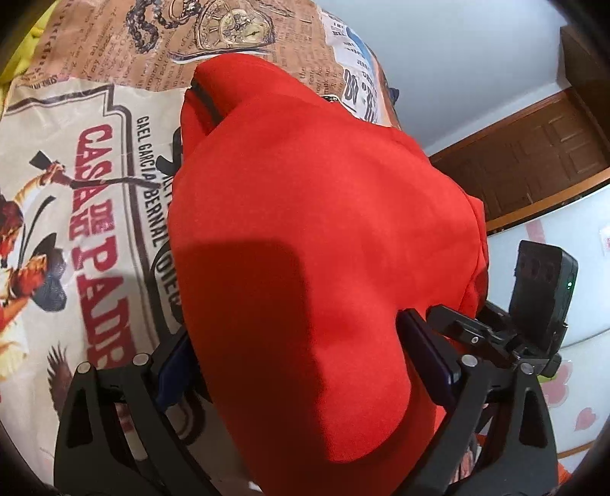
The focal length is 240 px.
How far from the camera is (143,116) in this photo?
16.5 cm

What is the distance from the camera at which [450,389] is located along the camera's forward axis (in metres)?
0.06

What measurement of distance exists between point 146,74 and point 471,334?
37.6 centimetres

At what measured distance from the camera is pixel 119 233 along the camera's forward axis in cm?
12.5

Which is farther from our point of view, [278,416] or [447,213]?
[447,213]

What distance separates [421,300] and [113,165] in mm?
256

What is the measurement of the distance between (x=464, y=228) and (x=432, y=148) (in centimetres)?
224.3

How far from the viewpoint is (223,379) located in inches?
2.88

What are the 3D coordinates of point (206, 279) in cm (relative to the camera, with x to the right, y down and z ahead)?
(-3.5, 1.2, 7.6)

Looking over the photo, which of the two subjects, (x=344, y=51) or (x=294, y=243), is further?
(x=344, y=51)

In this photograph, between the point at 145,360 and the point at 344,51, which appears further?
the point at 344,51

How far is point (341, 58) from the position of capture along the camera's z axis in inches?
10.43

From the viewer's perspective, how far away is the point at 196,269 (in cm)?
7.7

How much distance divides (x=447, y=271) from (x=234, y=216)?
0.14 metres

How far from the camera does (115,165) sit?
0.461ft

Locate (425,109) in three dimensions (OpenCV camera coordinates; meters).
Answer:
(0.929, -1.054, 1.406)

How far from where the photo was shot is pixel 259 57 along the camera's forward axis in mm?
204
